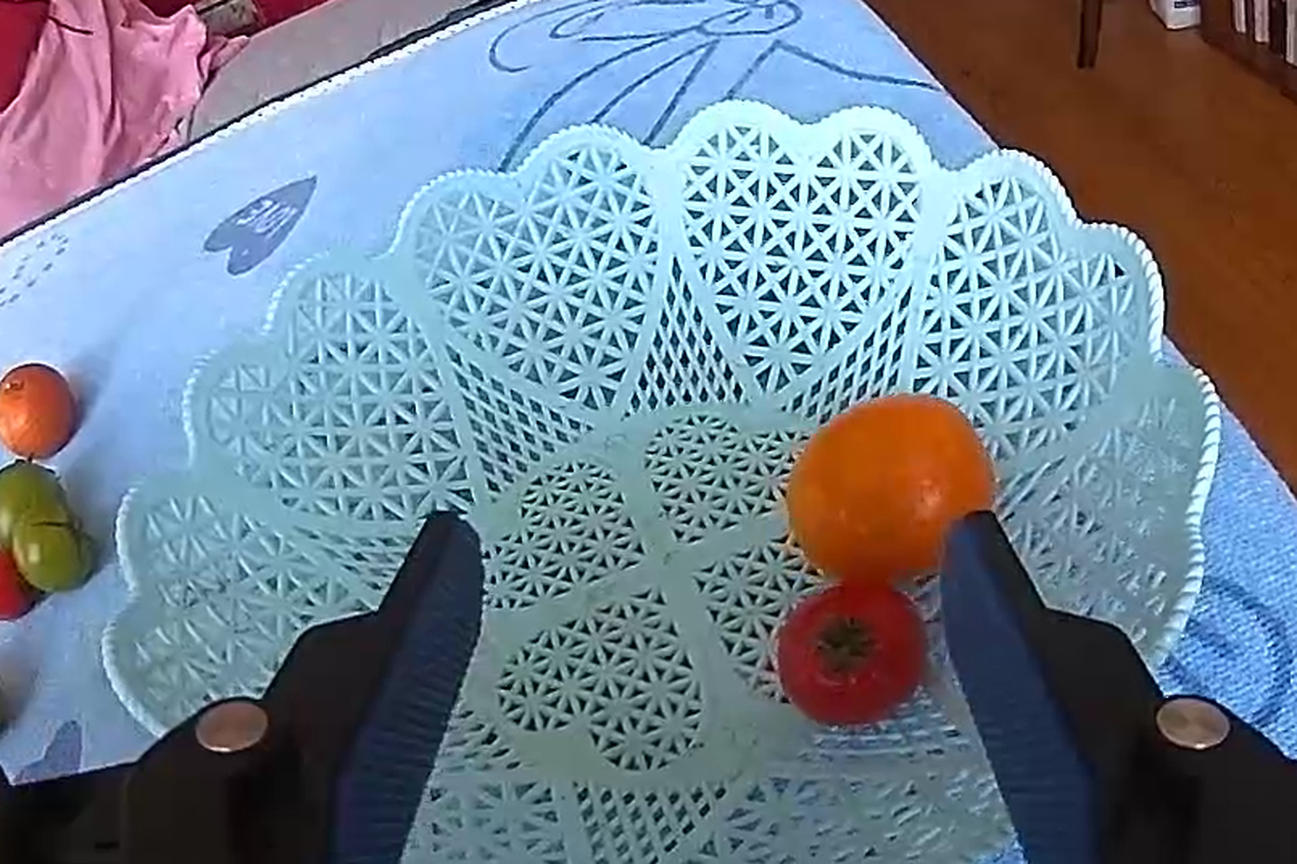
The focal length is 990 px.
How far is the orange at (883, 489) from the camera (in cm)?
19.1
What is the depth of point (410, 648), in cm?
9.1
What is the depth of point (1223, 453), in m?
0.203
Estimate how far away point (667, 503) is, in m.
0.231
